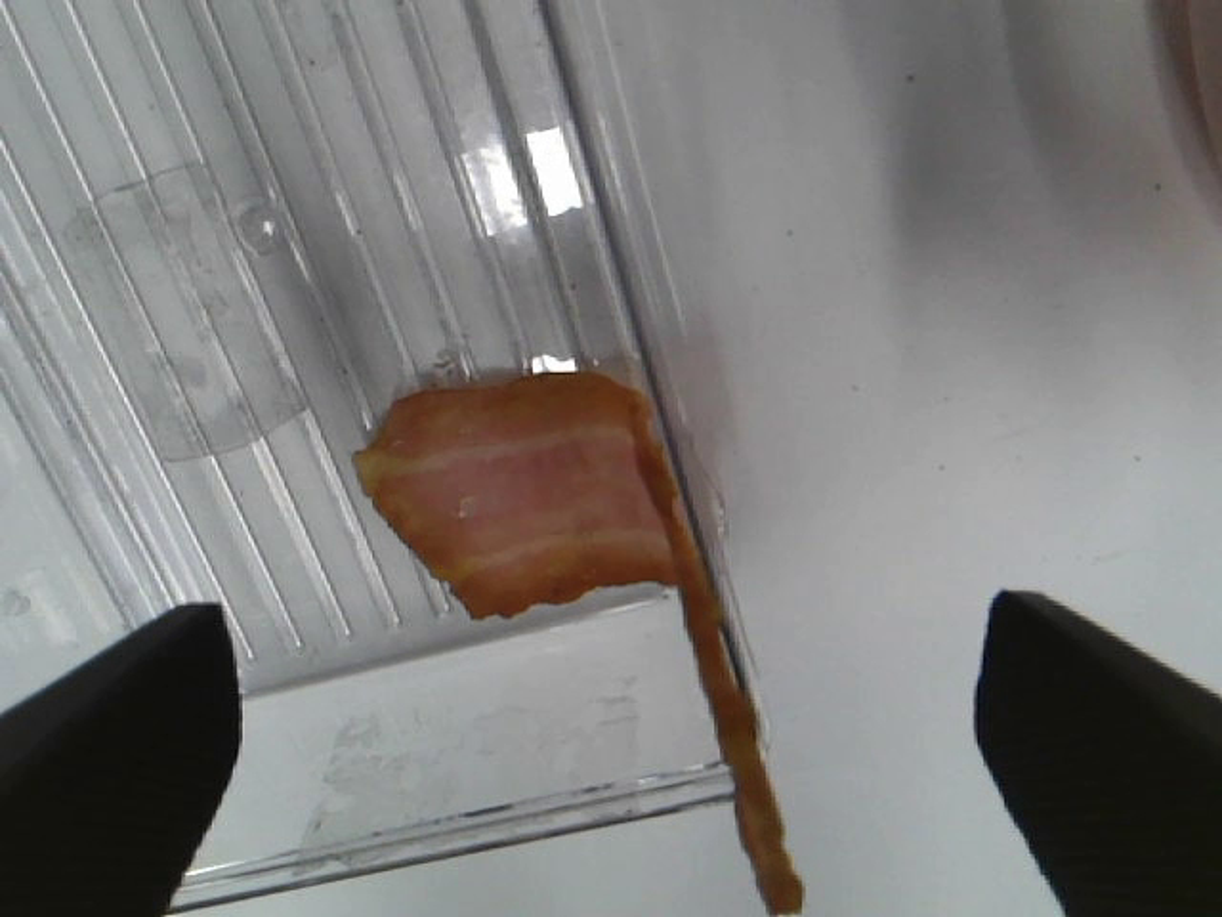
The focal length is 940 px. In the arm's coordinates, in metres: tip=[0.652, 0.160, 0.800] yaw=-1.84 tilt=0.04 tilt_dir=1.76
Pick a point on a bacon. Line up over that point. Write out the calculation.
Bacon: pixel (527, 497)
Going straight down, the gripper lands at: (613, 461)
Offset right in the picture ≈ -0.016 m
Offset up in the picture ≈ -0.009 m
Picture right, in the arm's axes = (cos(yaw), sin(yaw)) = (cos(-1.84), sin(-1.84)) = (-0.266, -0.964)
Picture up, in the arm's axes = (-sin(yaw), cos(yaw)) = (0.964, -0.266)
Move = offset right × picture right + offset up × picture up = -0.016 × (-0.266, -0.964) + (-0.009) × (0.964, -0.266) = (-0.004, 0.018) m
Goal = tip + move = (0.652, 0.160) + (-0.004, 0.018) = (0.648, 0.178) m
Length of the move = √((-0.004)² + 0.018²) = 0.018 m
Lined up before the move (within 0.02 m)? 0.018 < 0.02, so yes
